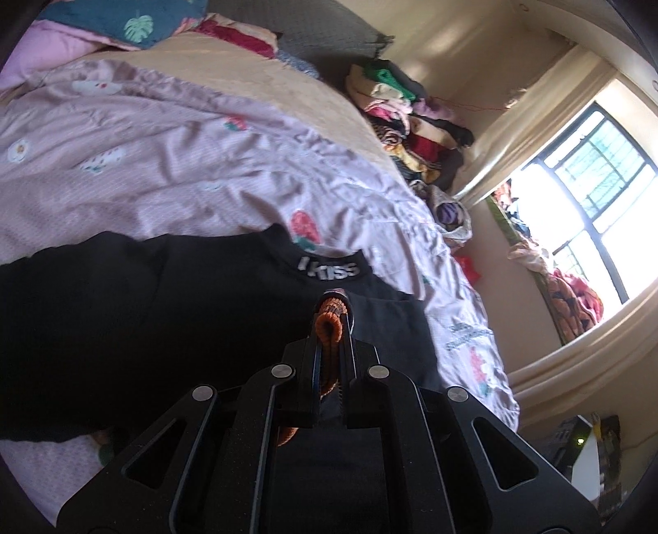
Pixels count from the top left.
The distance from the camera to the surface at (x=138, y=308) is 0.146 m.
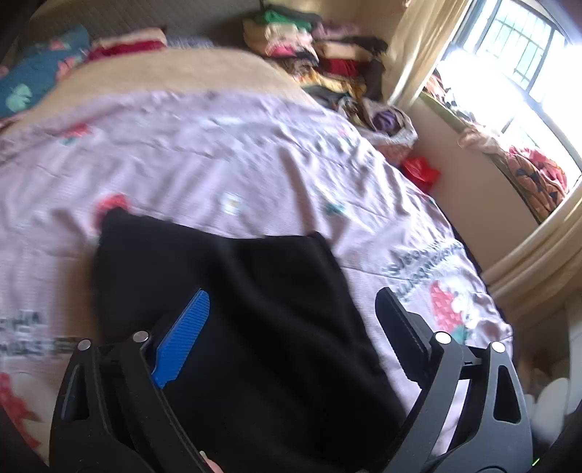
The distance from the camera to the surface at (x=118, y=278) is 0.133 m.
